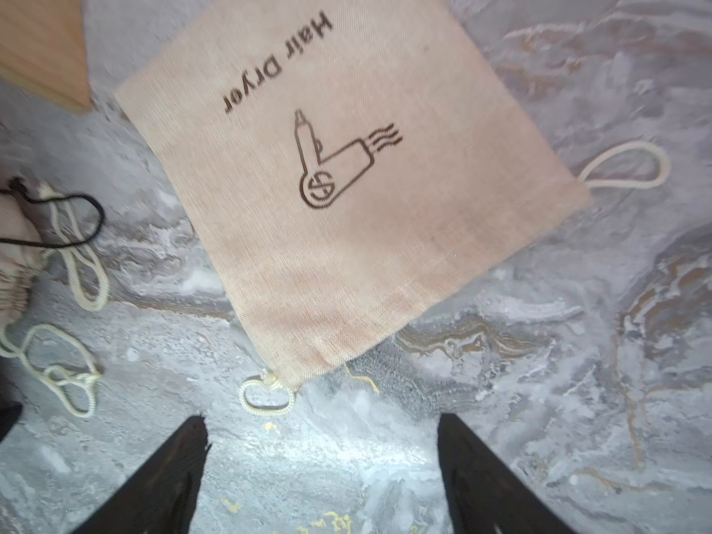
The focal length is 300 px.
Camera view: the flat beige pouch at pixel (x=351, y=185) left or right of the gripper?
right
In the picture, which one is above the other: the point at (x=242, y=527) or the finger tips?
the finger tips
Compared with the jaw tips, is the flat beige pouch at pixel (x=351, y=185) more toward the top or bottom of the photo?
top
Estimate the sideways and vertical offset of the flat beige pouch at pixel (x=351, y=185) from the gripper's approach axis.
right 2.1 cm, then up 4.2 cm
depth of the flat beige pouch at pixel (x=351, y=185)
19.6 cm
